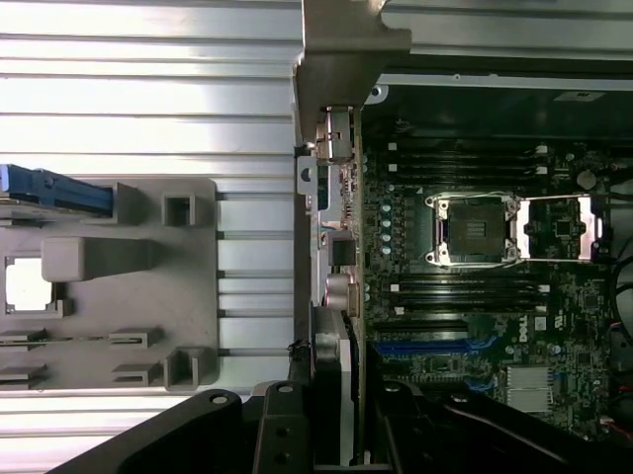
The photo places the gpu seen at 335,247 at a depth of 5 inches.
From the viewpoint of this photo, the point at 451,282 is 15 inches away.
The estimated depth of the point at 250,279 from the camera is 16 inches.
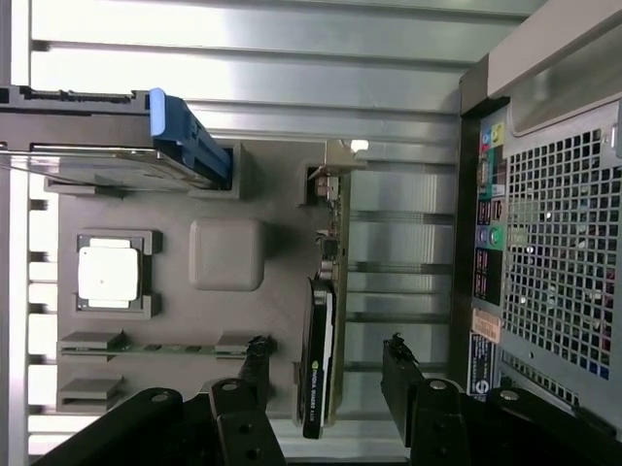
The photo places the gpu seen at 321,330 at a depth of 9 inches.
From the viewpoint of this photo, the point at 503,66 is 9 inches away.
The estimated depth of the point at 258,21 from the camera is 11 inches.
